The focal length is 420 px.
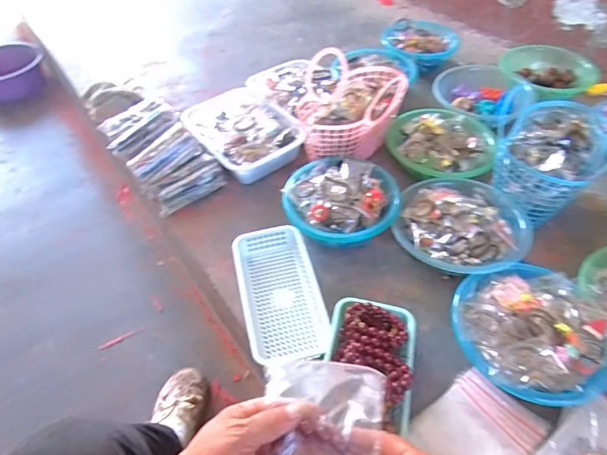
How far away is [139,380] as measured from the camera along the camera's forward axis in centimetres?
87.4

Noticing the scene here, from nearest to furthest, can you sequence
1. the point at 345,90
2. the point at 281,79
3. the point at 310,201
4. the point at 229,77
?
the point at 310,201 < the point at 345,90 < the point at 281,79 < the point at 229,77

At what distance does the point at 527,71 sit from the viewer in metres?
1.197

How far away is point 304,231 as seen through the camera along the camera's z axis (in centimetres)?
80.3

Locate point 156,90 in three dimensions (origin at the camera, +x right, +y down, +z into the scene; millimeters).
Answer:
(-415, -388, 1188)

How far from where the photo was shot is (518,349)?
60.0 centimetres

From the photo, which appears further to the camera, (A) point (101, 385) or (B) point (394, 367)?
(A) point (101, 385)

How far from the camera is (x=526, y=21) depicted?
4.142 feet

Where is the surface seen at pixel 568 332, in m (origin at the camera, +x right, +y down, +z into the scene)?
(0.382, 0.152, 0.614)

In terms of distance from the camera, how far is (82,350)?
0.936 metres

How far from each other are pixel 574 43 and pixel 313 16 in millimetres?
813

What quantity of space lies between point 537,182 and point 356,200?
1.051 ft

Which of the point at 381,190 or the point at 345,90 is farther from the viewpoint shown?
the point at 345,90

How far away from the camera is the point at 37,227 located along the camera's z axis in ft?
3.831

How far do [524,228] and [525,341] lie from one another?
228 millimetres

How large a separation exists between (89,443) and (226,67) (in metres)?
1.146

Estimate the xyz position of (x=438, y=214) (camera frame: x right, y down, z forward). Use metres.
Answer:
(0.251, -0.024, 0.787)

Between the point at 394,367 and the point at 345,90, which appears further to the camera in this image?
the point at 345,90

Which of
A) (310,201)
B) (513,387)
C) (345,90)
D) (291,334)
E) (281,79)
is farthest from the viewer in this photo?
(281,79)

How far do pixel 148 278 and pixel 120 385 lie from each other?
0.867ft

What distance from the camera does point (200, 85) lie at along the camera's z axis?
124.0 centimetres

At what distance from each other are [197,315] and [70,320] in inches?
12.78

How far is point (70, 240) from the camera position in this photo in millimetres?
1181
